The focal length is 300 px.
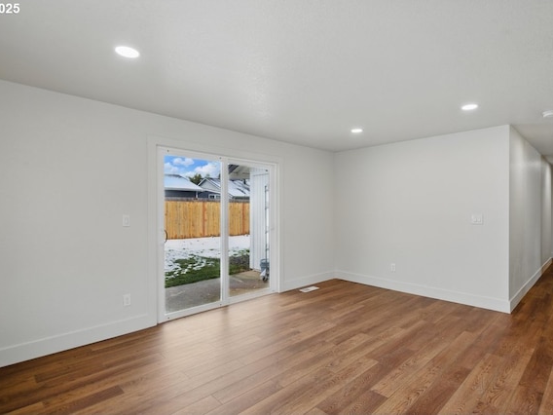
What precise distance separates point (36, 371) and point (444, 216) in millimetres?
5228

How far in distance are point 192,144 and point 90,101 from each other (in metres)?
1.20

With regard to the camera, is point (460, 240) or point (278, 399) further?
point (460, 240)

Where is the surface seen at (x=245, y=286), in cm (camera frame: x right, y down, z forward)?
(-48, 127, 484)

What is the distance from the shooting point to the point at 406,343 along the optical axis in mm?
3110

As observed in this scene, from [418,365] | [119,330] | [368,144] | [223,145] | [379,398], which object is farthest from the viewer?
[368,144]

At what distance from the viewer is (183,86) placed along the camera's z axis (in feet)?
9.35

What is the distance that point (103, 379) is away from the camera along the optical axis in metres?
2.54

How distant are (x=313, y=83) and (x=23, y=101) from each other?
2719mm

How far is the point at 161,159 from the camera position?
383 centimetres

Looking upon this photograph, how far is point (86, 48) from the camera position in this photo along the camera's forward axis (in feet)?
7.20

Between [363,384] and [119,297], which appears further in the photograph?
[119,297]

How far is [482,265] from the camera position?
4196mm

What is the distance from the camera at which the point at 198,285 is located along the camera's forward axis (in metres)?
4.35

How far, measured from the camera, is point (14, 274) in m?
2.84

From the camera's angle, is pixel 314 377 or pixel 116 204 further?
pixel 116 204

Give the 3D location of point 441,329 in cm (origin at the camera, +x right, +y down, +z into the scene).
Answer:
(193, 142, 345)

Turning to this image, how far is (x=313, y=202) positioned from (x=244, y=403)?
13.0 ft

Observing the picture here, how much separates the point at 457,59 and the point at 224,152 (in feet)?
9.95

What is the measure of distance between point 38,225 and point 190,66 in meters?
2.12

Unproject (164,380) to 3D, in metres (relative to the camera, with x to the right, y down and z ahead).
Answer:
(-0.92, 1.42, 2.51)

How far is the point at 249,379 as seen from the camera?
8.18 ft

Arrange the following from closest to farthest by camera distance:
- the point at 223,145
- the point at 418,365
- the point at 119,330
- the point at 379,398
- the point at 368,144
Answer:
the point at 379,398 < the point at 418,365 < the point at 119,330 < the point at 223,145 < the point at 368,144
